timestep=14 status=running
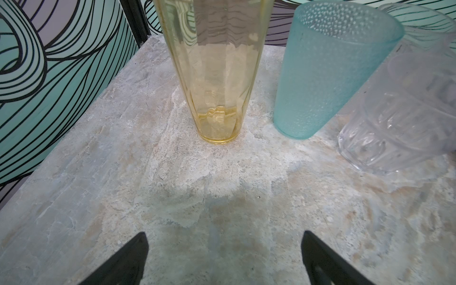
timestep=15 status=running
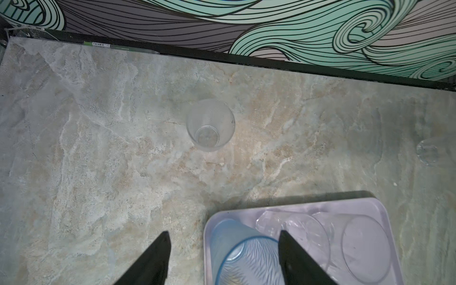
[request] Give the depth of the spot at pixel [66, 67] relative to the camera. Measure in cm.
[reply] 29.7 centimeters
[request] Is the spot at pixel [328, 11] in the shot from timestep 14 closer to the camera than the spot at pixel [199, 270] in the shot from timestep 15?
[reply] yes
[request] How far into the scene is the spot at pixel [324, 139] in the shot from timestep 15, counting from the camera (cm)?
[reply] 36.3 centimeters
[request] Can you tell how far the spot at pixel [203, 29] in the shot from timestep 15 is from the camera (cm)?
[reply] 33.5 centimeters
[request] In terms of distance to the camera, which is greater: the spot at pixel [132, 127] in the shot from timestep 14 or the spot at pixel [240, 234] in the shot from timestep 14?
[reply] the spot at pixel [132, 127] in the shot from timestep 14
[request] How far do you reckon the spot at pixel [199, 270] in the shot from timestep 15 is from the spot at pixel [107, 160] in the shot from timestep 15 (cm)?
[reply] 23.5 centimeters
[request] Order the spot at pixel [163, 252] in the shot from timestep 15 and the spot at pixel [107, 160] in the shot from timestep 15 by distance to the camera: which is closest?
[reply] the spot at pixel [163, 252] in the shot from timestep 15
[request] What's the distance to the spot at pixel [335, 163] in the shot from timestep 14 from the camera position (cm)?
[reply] 18.9 centimeters
